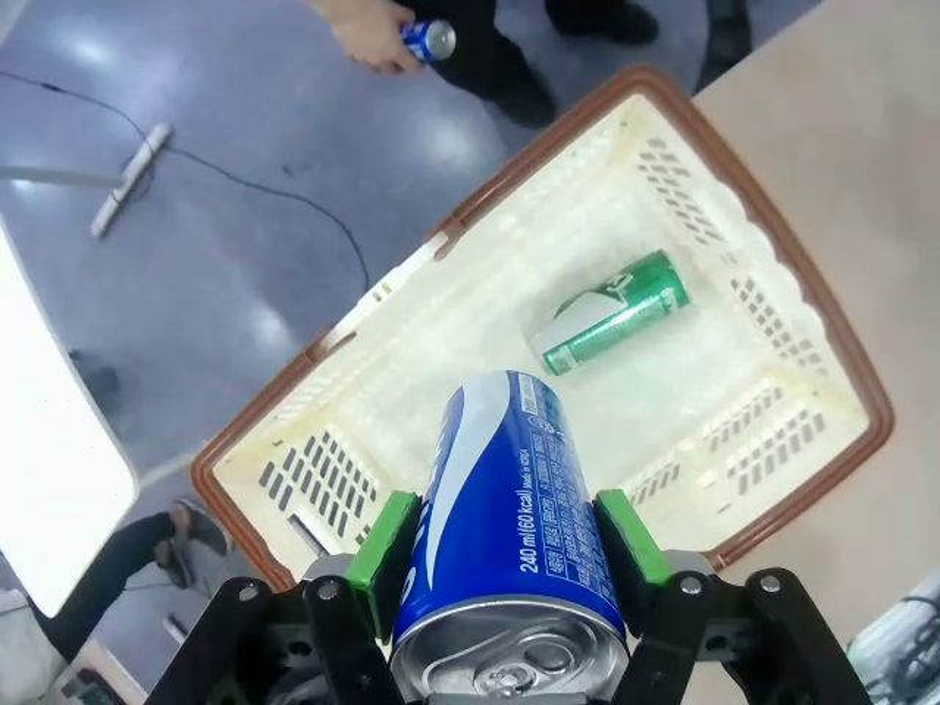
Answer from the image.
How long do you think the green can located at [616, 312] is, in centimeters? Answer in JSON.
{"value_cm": 12.9}
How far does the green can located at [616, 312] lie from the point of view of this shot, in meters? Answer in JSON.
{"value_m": 0.404}
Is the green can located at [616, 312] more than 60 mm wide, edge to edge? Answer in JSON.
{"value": false}
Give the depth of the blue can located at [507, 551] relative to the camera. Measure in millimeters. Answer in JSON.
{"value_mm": 101}
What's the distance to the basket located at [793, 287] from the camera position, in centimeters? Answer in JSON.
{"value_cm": 24.4}
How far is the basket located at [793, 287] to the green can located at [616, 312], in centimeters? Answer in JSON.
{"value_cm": 17.0}
